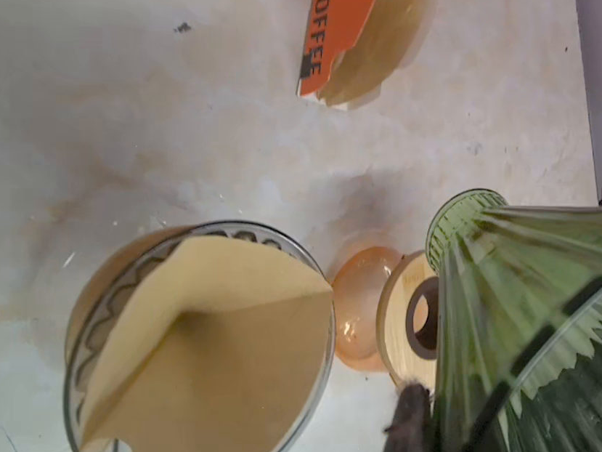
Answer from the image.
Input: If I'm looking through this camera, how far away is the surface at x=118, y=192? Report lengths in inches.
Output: about 15.3 inches
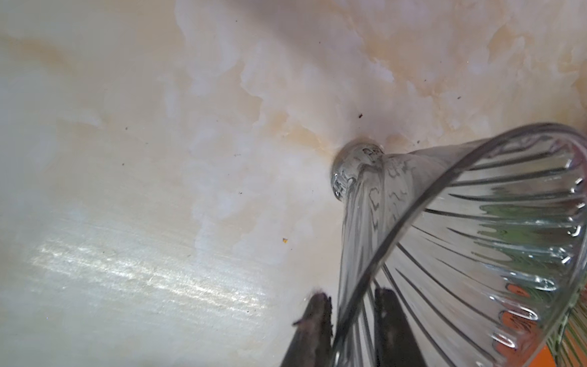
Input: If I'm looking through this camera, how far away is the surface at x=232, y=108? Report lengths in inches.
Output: about 5.5 inches
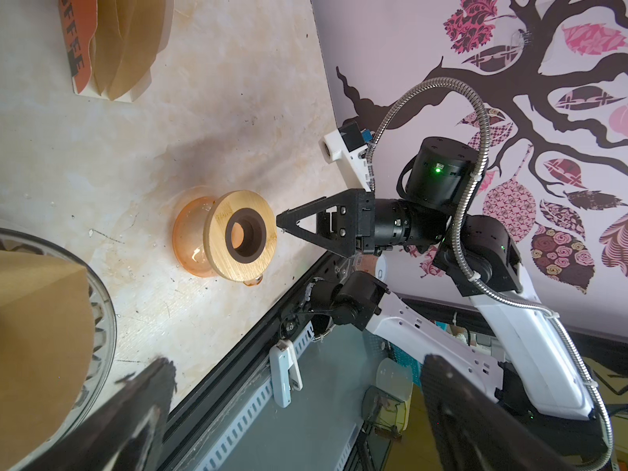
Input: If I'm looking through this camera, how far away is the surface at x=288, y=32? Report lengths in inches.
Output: about 19.0 inches
